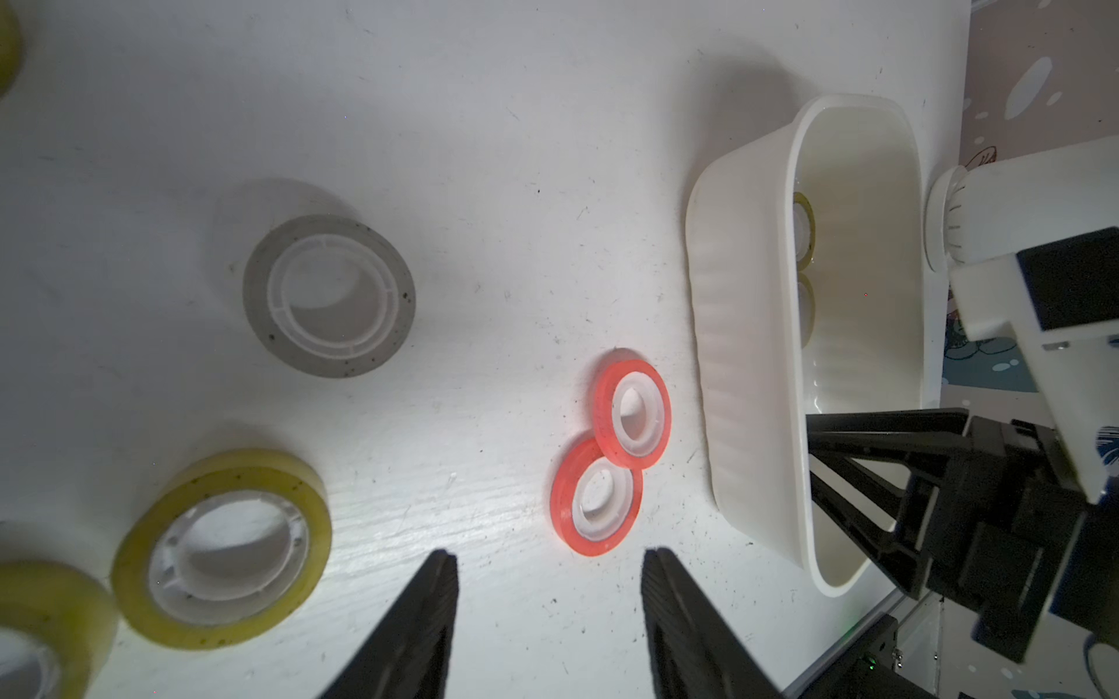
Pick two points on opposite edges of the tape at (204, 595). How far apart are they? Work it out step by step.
Real size ~ 4.8 cm
Edges: (161, 495), (294, 610)
Size in pixels = sqrt((294 - 161)**2 + (610 - 495)**2) = 176 px
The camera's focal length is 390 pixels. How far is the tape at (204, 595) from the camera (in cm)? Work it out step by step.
Depth = focal length * real size / size in pixels = 390 * 4.8 / 176 = 10.6 cm
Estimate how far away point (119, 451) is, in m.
0.109
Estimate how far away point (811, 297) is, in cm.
29.4
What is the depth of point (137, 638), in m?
0.113
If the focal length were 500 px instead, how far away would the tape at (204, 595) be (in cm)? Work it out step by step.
Depth = focal length * real size / size in pixels = 500 * 4.8 / 176 = 13.6 cm
